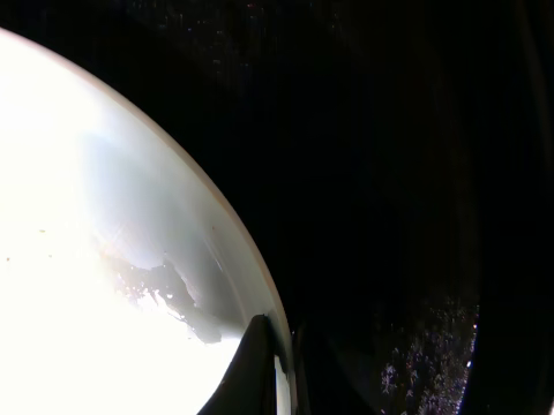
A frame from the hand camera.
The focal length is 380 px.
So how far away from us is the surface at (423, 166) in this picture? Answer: 92 millimetres
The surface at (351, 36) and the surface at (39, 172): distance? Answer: 89 millimetres
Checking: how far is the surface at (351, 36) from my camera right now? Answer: 87 millimetres
